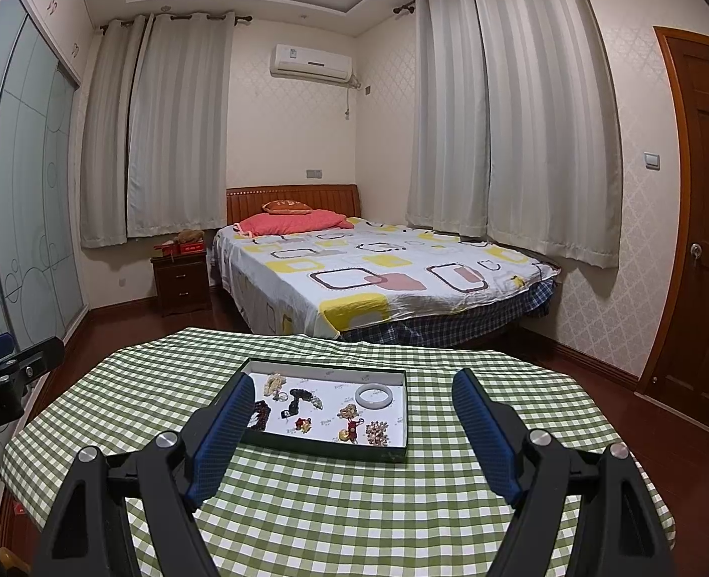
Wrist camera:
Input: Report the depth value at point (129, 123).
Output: Depth: 175.4cm.
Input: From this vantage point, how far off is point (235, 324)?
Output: Point (235, 324) sits about 204.8cm away.
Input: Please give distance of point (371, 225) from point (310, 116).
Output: roughly 132.2cm
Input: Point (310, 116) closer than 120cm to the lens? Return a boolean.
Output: False
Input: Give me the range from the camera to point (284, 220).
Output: Close to 239.4cm.
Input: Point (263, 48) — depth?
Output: It's 224.2cm away.
